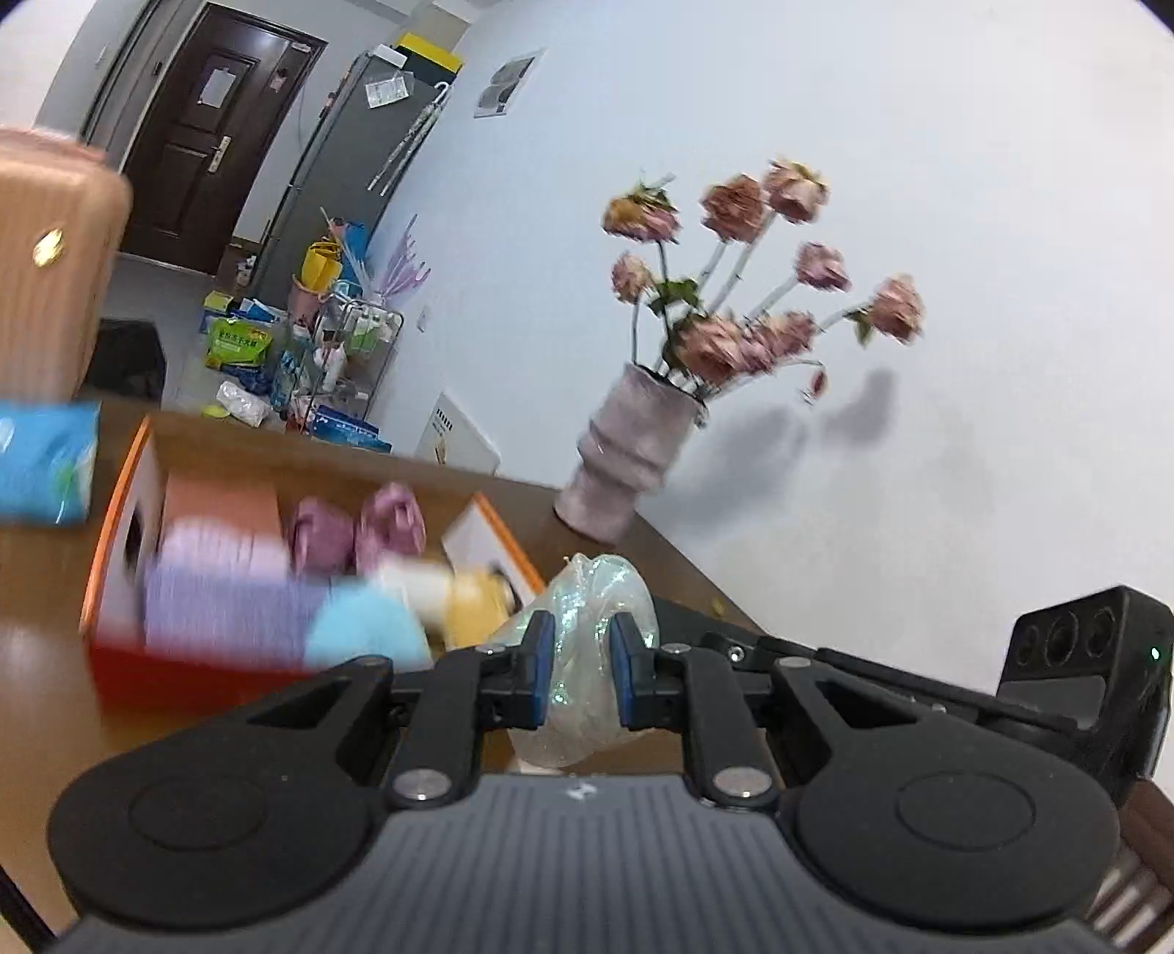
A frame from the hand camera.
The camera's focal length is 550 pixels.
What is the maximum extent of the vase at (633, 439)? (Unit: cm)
23.3

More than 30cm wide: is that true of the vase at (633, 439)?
No.

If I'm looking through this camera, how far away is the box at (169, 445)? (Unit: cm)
33.7

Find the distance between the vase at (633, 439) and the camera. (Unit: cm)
70.3

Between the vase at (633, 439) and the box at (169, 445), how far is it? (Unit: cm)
53.3

